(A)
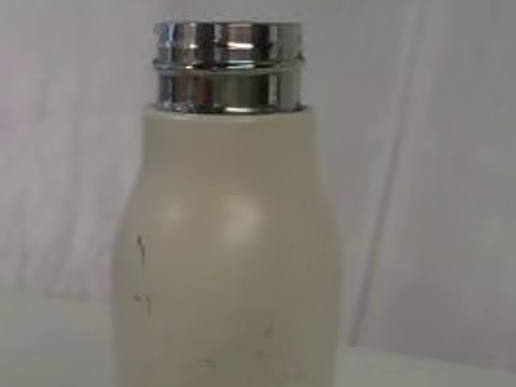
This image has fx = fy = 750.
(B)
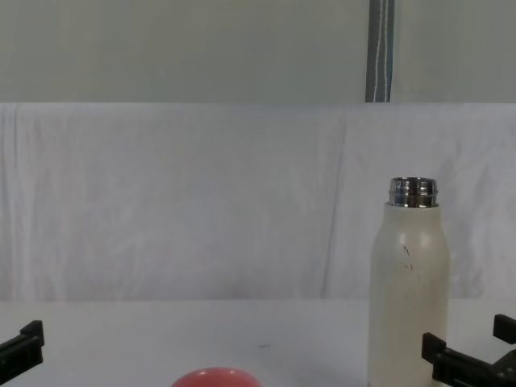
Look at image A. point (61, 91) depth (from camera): 0.65 m.
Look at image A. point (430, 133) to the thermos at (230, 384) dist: 0.40 m.
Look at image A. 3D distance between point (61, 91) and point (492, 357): 0.41 m.
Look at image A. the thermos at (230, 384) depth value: 0.19 m.
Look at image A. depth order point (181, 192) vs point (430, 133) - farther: Point (430, 133).
